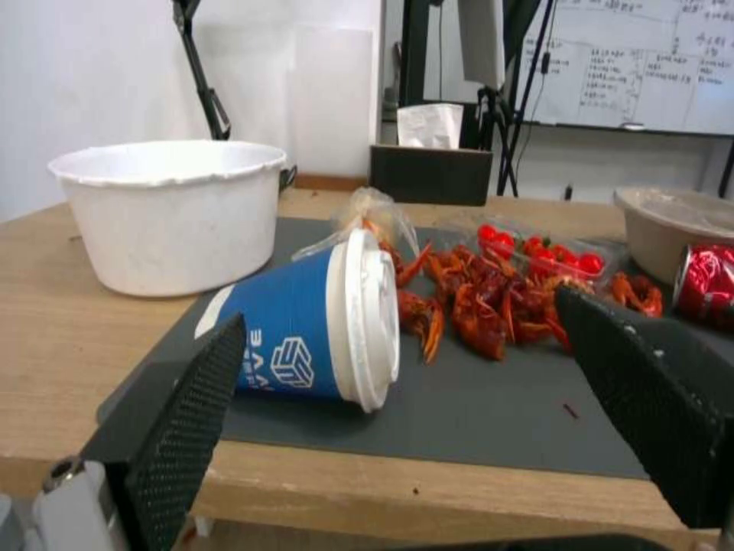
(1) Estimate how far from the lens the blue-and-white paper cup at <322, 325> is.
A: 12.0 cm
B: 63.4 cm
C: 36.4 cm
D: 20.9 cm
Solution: D
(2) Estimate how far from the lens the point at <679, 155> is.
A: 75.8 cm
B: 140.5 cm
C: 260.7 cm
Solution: C
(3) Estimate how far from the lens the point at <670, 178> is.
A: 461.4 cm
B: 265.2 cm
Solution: B
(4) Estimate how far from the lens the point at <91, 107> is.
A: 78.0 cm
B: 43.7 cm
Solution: A
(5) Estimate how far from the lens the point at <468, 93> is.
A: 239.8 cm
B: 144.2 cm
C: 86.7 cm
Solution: A
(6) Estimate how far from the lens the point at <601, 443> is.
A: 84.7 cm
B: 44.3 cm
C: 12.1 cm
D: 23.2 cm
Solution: D
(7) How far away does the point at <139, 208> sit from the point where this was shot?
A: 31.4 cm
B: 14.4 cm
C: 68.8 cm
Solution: A
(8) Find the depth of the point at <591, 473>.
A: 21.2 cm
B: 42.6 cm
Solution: A
